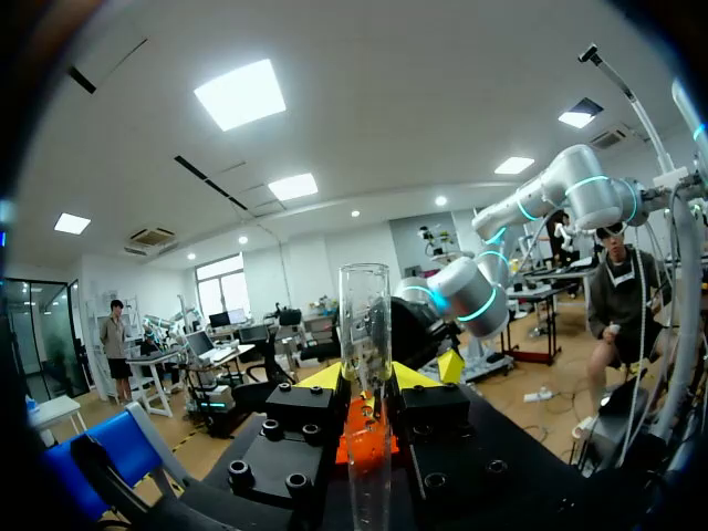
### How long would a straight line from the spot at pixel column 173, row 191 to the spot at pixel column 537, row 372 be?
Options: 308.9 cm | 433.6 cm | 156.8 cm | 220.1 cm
433.6 cm

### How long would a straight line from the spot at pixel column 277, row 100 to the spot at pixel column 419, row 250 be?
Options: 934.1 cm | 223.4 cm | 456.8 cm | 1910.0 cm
456.8 cm

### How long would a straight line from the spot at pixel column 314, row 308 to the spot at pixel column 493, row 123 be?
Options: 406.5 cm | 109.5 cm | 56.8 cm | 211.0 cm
406.5 cm

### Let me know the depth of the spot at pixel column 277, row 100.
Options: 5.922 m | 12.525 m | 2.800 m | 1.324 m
1.324 m

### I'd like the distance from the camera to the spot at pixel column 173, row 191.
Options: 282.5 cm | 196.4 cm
196.4 cm

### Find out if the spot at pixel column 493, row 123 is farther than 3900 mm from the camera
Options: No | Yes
No

